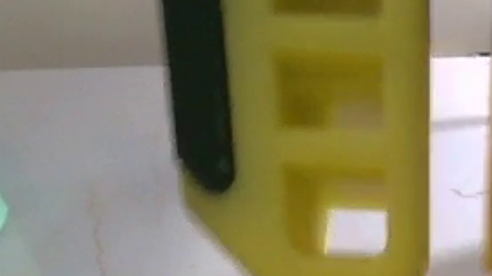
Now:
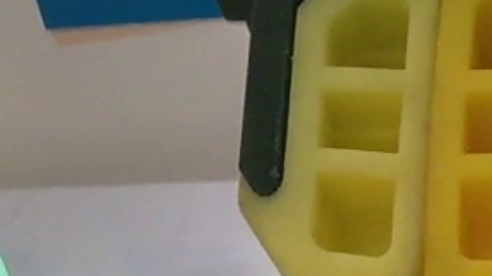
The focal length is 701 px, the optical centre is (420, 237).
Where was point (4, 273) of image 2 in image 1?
out of view
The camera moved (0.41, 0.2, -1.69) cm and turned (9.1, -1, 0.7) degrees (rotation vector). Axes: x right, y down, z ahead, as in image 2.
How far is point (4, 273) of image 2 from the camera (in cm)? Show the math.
In image 1: out of view, so can't triangulate
Estimated depth ≈ 43.6 cm
